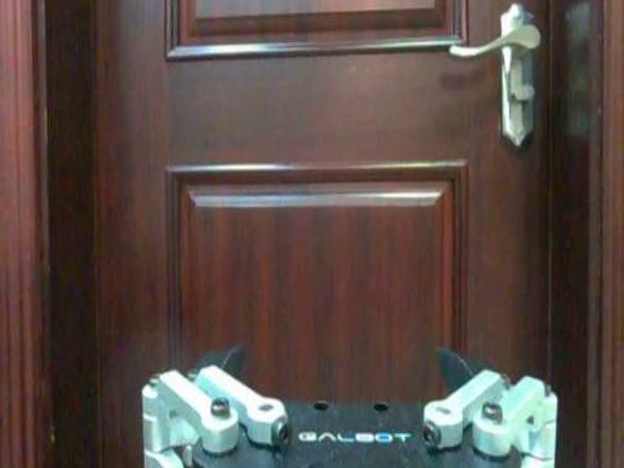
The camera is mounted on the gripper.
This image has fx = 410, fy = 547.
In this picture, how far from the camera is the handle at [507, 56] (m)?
0.540 meters.
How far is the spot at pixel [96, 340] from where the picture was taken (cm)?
60.4 centimeters.
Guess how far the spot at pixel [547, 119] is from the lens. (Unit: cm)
54.3 centimeters.
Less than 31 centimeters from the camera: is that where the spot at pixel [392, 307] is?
No.
